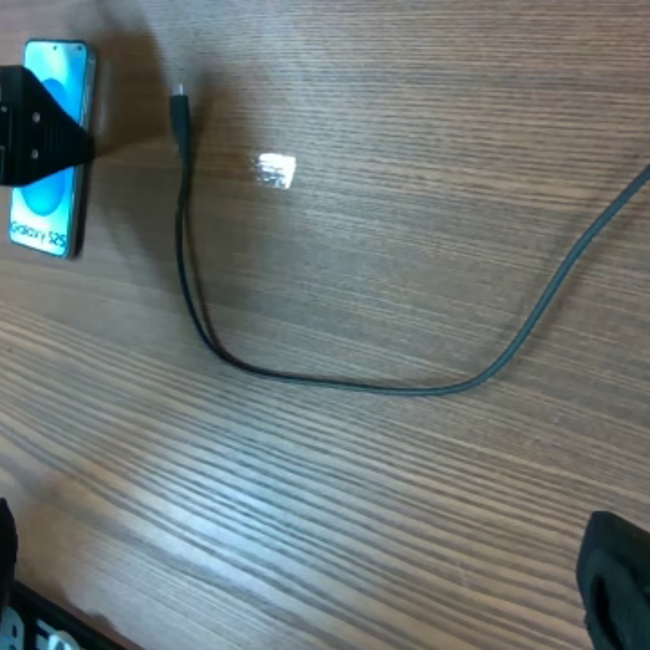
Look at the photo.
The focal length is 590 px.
[request] Determine how far the end effector tips are from the phone. Answer in inches. Leave out the unit.
[reply] 15.7
